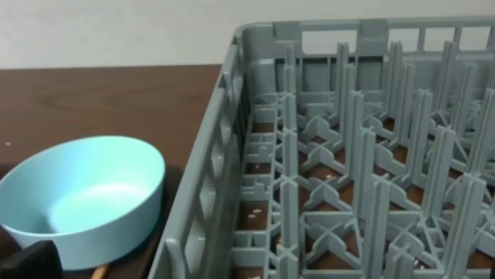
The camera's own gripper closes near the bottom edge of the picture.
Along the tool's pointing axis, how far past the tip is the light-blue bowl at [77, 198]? 21.7 centimetres
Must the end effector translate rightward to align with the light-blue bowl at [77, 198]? No
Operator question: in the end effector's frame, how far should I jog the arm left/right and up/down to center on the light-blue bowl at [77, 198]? Left by 16.7 centimetres and down by 13.2 centimetres
